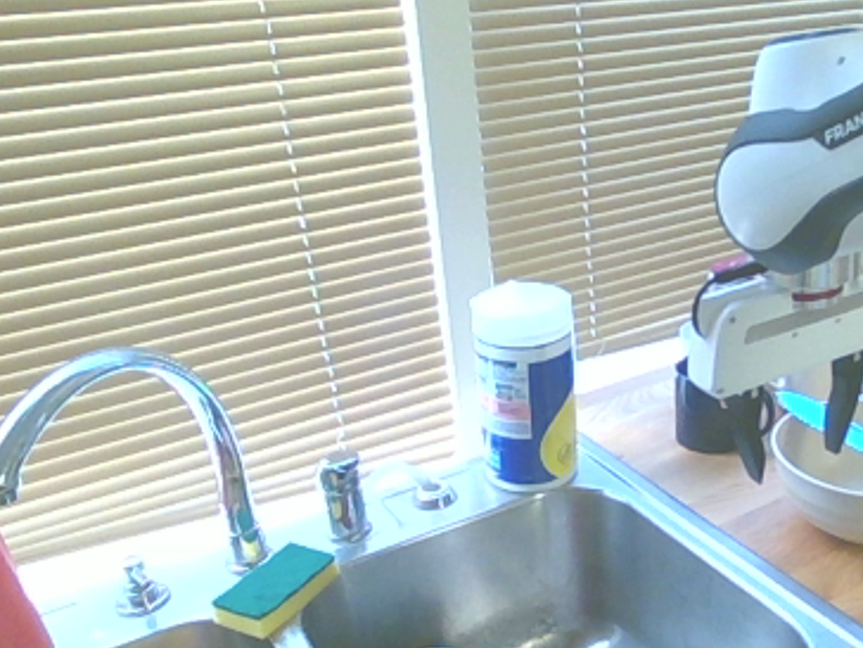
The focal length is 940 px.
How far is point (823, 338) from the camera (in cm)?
74.0
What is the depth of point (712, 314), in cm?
68.8
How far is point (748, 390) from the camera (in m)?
0.732
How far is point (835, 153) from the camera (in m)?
0.506
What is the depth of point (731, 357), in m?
0.702
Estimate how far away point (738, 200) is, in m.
0.562
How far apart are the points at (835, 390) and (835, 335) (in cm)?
6.5
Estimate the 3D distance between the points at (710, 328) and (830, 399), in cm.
17.3
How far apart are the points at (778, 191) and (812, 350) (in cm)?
23.1
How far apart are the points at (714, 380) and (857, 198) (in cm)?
22.7
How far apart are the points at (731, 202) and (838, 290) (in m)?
0.187
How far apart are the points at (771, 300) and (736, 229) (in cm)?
14.2
